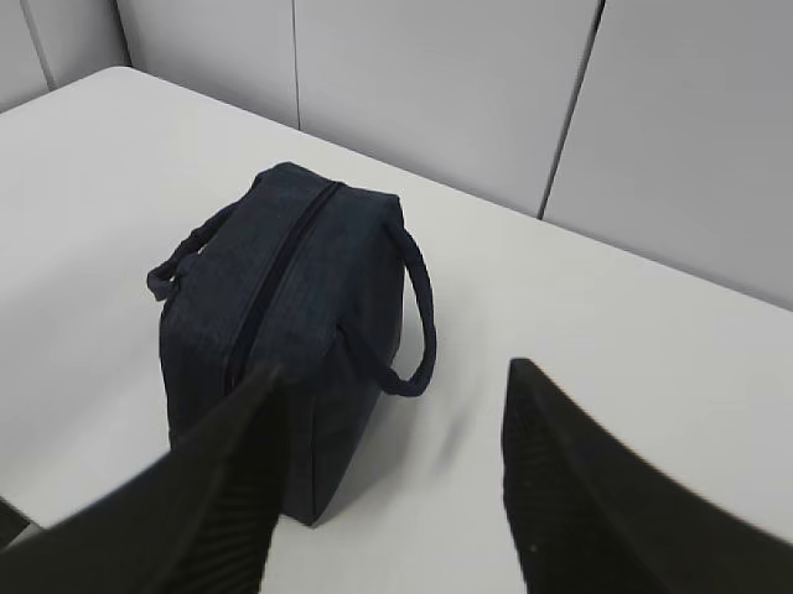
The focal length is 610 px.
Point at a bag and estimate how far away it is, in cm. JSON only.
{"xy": [288, 281], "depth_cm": 38.5}
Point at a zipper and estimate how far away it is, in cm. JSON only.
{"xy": [240, 352], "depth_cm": 36.5}
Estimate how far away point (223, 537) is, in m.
0.076
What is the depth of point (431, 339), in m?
0.465
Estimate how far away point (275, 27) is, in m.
0.844
